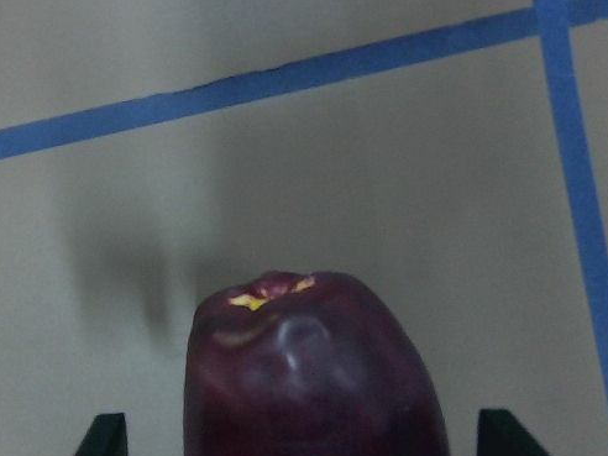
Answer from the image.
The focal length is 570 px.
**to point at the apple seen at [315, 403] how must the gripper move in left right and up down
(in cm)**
0.4 to the right; 0.9 up

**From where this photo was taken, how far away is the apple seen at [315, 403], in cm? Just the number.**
15.2

